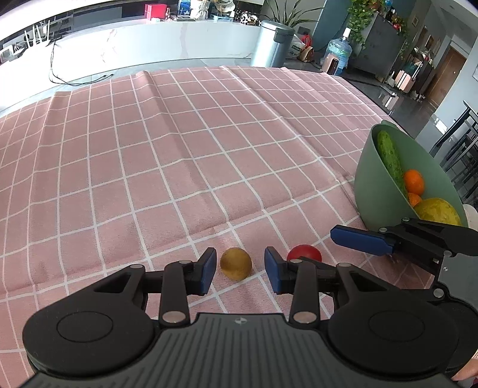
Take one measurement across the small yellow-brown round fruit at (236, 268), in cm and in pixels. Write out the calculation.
True span ~ 2.6 cm
Opposite edges: (236, 247), (236, 281)
Apparent span = 281 - 247 = 34 px
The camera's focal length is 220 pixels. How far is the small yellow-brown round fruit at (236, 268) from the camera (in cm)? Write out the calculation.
Distance = focal length * true span / apparent span = 220 * 2.6 / 34 = 16.8 cm
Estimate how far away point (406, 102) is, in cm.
257.1
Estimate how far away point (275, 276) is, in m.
0.106
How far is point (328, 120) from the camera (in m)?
0.366
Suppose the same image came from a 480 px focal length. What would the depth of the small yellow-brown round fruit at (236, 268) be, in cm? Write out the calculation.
Distance = focal length * true span / apparent span = 480 * 2.6 / 34 = 36.7 cm
